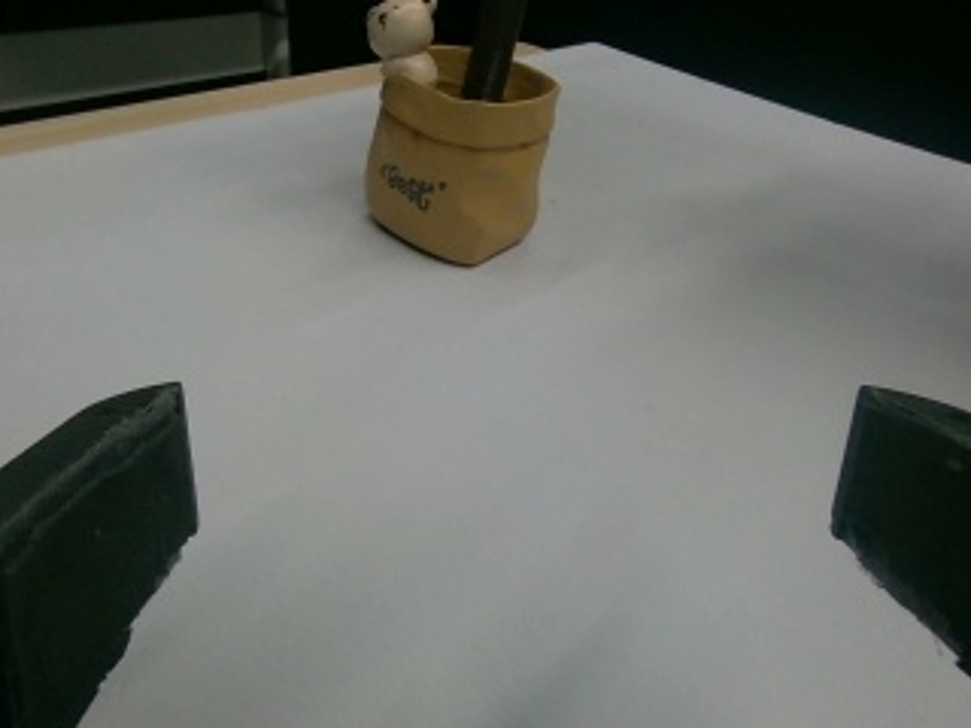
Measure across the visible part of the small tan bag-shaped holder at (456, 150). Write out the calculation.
Physical size: about 7.5 cm
Edges: (375, 138), (538, 172)
Size in pixels = sqrt((538 - 375)^2 + (172 - 138)^2) = 167 px
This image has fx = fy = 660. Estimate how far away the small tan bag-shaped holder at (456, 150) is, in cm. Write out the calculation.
Depth = focal length * physical size / size in pixels = 660 * 7.5 / 167 = 29.6 cm
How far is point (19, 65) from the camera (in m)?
1.42
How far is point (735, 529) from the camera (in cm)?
20.6
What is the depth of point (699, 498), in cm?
21.3
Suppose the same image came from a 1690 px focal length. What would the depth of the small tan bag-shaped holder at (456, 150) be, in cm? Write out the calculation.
Depth = focal length * physical size / size in pixels = 1690 * 7.5 / 167 = 75.9 cm
